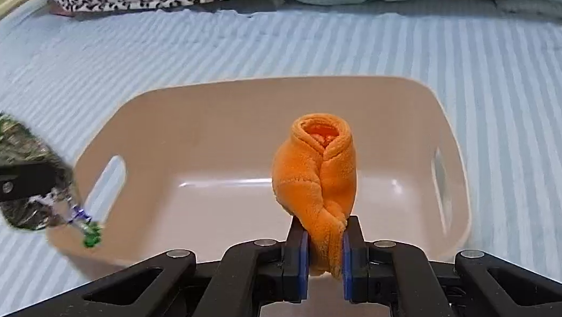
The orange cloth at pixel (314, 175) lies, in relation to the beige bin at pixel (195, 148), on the right side of it in the image.
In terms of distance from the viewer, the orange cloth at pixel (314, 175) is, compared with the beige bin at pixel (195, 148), closer.
